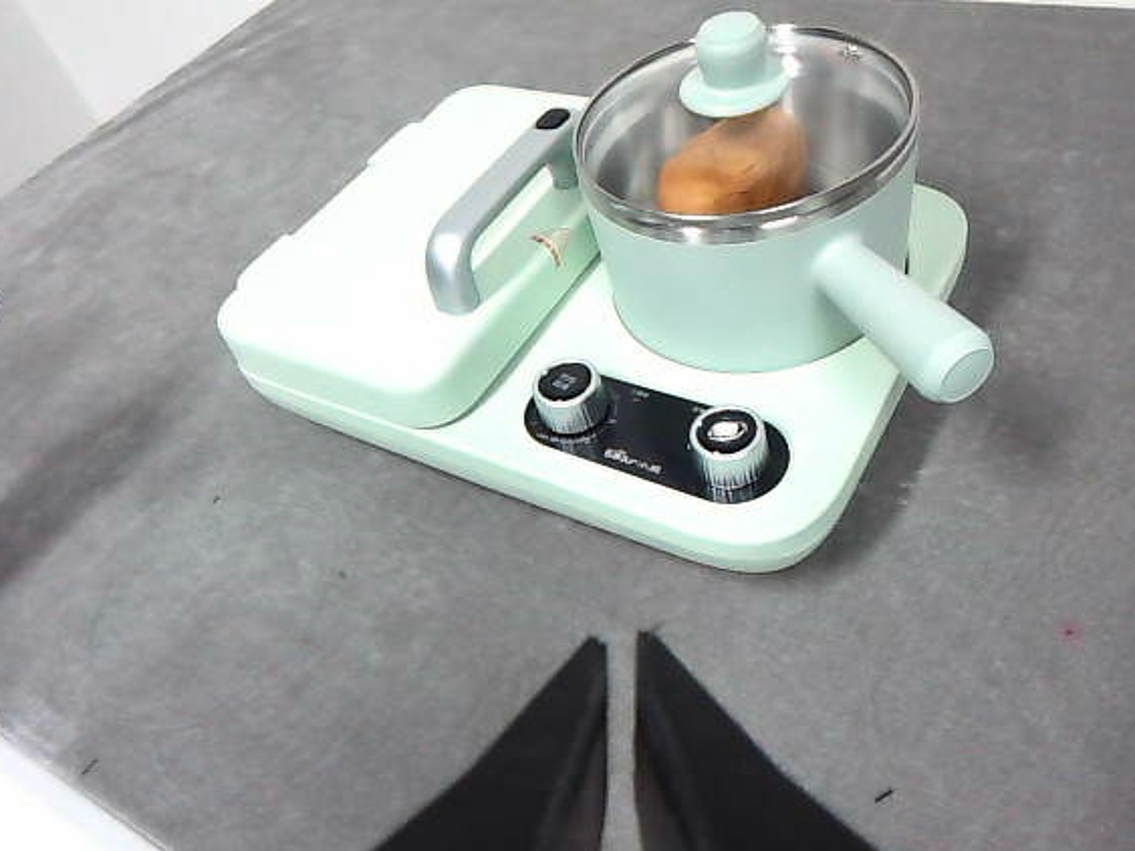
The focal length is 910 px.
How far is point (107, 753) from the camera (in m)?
0.438
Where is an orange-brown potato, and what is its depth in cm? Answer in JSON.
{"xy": [746, 164], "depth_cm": 41.0}
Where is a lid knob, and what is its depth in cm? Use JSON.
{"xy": [736, 79], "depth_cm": 39.5}
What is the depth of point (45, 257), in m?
0.752
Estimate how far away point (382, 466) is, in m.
0.526
